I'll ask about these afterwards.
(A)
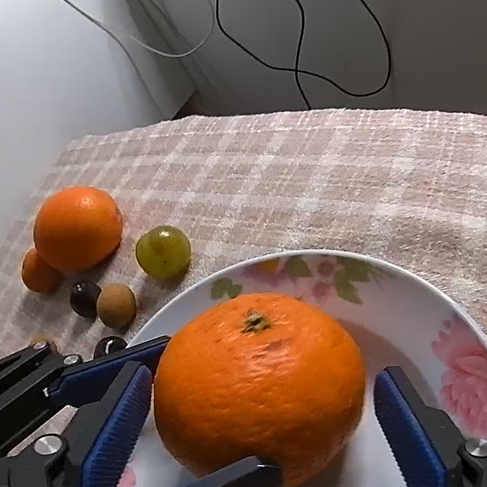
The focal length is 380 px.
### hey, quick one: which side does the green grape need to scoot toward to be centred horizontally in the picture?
Right

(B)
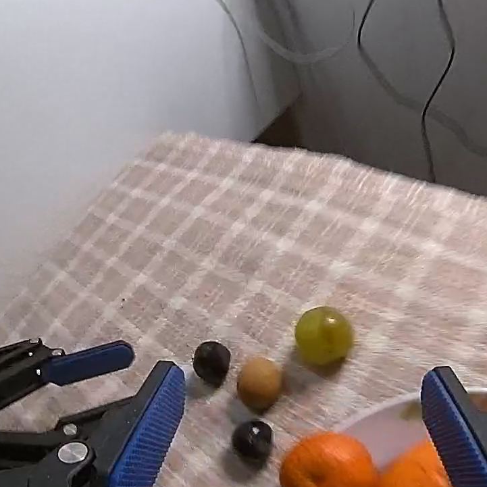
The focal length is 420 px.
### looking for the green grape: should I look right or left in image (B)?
Right

